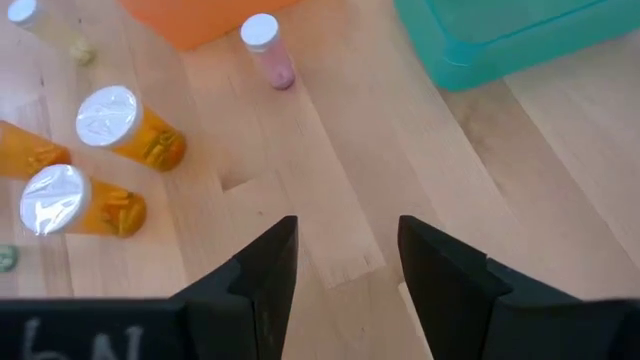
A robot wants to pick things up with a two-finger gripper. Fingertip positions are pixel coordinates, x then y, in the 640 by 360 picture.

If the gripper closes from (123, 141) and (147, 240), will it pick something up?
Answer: No

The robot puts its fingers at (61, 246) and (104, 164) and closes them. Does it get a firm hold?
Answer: Yes

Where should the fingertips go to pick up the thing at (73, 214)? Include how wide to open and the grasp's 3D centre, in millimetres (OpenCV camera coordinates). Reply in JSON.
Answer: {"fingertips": [[79, 160], [94, 262]], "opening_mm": 80, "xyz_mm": [-165, 19, 228]}

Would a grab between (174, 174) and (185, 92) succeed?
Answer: No

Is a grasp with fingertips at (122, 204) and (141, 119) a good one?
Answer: No

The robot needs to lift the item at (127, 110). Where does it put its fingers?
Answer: [[132, 173], [141, 96]]

